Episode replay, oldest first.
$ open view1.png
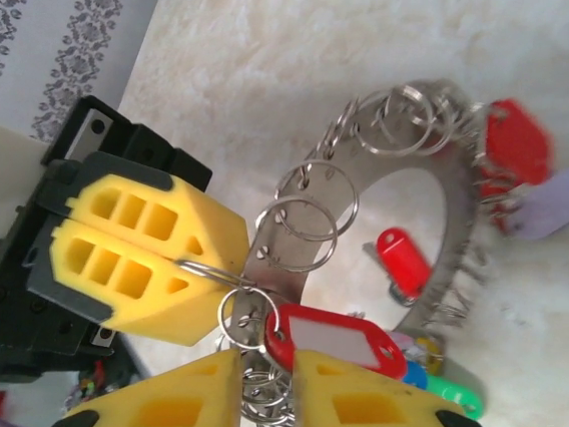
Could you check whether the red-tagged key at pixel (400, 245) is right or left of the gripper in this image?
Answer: right
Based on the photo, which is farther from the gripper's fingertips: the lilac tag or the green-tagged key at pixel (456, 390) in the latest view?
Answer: the lilac tag
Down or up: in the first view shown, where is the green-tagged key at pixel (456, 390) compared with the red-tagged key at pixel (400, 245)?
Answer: down
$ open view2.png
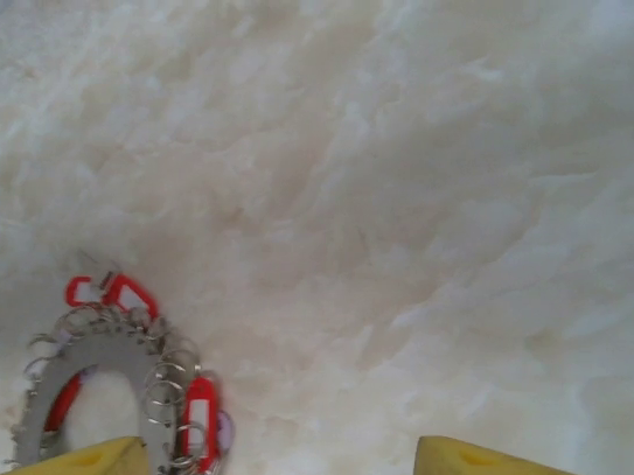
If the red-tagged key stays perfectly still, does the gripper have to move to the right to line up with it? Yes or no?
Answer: no
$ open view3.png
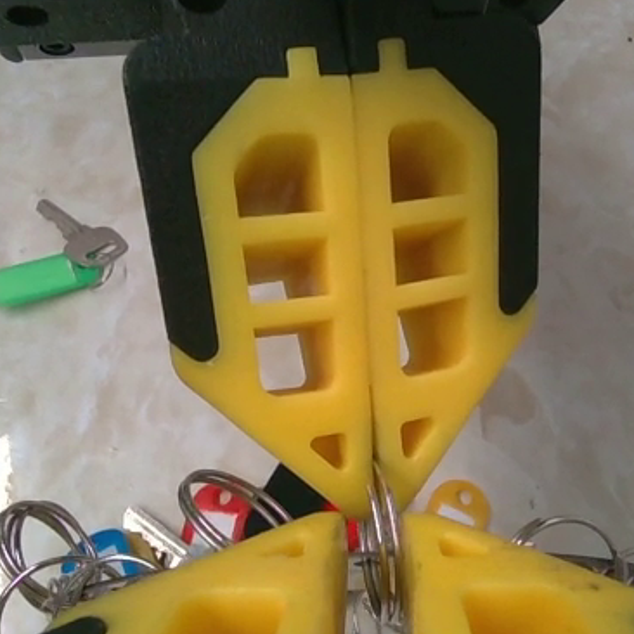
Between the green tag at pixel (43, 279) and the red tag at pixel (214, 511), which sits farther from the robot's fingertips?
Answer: the green tag
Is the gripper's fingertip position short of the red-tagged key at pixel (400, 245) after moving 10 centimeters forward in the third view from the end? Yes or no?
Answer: yes
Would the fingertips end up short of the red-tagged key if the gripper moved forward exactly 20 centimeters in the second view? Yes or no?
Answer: no
